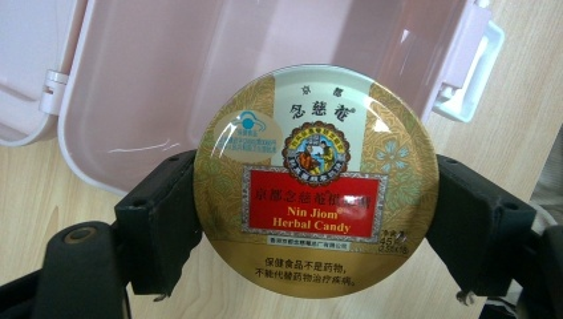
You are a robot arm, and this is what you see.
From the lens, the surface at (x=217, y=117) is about 8 cm away.
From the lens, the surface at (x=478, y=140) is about 24 cm away.
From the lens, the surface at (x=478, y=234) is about 7 cm away.
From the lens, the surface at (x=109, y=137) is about 16 cm away.
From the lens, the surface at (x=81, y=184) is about 28 cm away.
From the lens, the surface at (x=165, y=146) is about 21 cm away.
